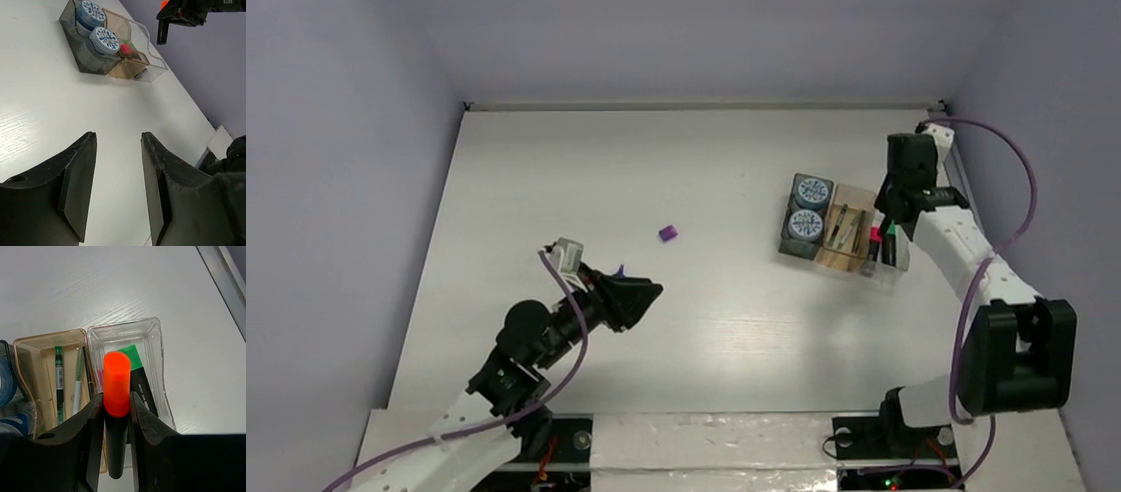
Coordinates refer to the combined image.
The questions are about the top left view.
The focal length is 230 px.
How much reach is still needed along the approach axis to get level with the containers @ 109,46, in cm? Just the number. 29.8
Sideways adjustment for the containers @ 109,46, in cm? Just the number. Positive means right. -2.9
